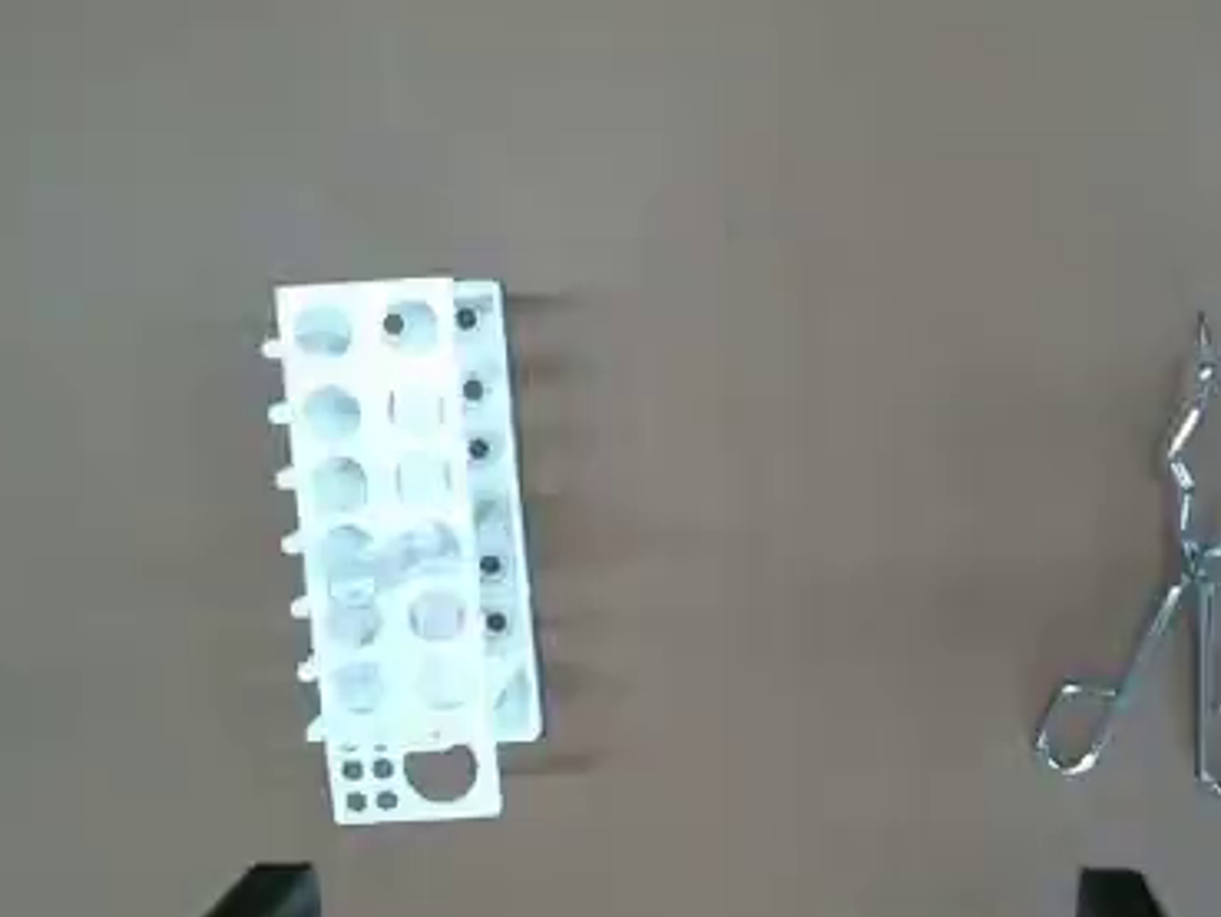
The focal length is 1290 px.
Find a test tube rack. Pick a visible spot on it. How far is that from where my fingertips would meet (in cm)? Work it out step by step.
Where the fingertips would meet: pixel (708, 885), depth ≈ 15.6 cm
Test tube rack: pixel (395, 547), depth ≈ 51.6 cm
Forward = object depth - fingertip depth = 51.6 - 15.6 = 36.0 cm
Right of the fingertips ≈ -14.5 cm
Down from the fingertips ≈ -1.9 cm
Straight-line distance = √(forward² + right² + down²) = √(36.0² + (-14.5)² + (-1.9)²) = 38.9 cm
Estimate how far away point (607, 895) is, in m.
0.636
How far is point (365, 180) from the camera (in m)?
0.588
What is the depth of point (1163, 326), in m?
0.597
